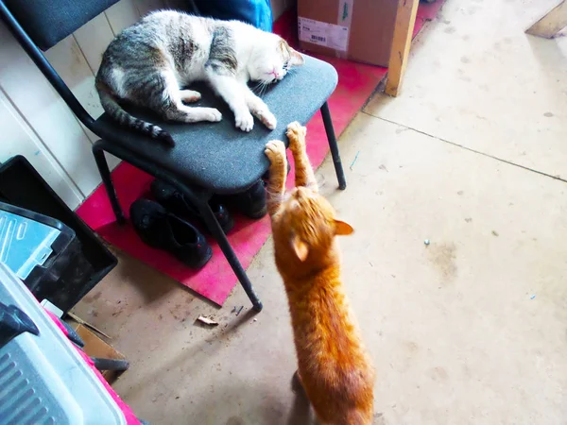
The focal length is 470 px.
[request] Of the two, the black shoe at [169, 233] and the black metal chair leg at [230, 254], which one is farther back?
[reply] black shoe
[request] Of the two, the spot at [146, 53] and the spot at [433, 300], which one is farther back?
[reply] spot at [433, 300]
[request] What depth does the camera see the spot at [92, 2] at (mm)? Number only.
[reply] 1054
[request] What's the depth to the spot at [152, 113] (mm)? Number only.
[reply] 1063
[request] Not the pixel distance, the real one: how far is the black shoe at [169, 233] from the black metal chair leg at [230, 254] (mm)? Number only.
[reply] 263
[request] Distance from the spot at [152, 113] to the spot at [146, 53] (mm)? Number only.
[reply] 135
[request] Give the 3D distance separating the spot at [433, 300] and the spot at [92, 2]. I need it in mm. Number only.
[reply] 1109
